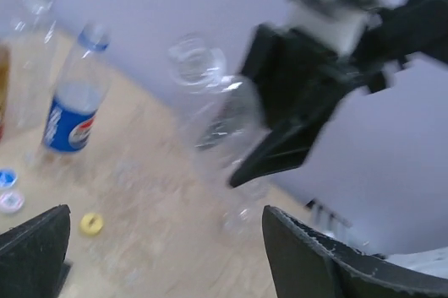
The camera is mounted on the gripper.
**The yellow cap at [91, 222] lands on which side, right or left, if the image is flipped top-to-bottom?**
left

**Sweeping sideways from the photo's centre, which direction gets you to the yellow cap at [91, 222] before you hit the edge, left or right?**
left

